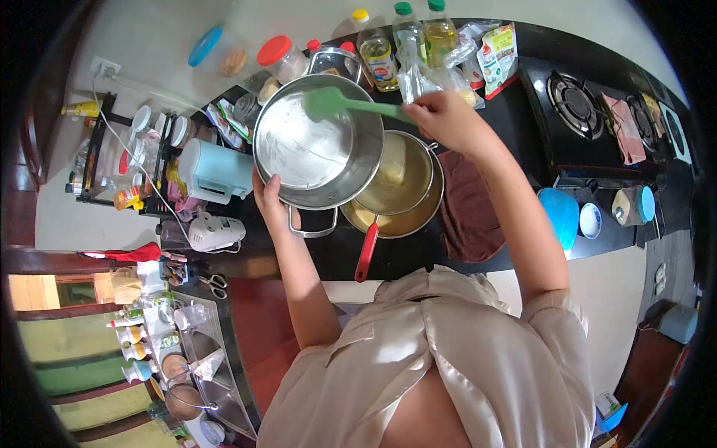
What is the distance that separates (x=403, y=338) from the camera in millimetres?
222

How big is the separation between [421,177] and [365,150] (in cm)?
13.6

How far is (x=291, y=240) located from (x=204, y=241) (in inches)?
17.57

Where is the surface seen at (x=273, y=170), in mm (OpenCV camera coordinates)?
(-149, -105, 382)

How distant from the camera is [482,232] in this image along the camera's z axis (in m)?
0.513

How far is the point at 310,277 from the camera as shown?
0.380m

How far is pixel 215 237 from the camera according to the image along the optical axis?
2.045ft

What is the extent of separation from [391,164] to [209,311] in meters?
0.956

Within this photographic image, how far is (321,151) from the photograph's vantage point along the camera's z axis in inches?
16.27

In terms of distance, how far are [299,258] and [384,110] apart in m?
0.262

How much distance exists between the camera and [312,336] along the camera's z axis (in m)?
0.374

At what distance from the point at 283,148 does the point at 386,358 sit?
0.361 m

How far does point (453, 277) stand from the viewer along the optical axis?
42.0 cm

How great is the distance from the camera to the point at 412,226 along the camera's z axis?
0.514m

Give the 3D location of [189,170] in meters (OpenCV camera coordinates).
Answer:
(-0.463, -0.163, 0.493)

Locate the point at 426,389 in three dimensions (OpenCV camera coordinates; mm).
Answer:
(68, 157, 178)

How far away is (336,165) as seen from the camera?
1.441 ft
